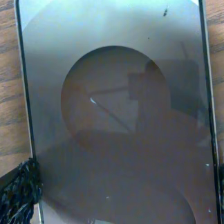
please estimate depth for the phone at (x=114, y=79)
1: 3.6 inches
2: 1.0 inches
3: 1.9 inches
1
need to line up on the phone at (x=114, y=79), how much each way
1: 0.2 inches left; 1.5 inches up
2: 0.2 inches left; 1.5 inches down
1
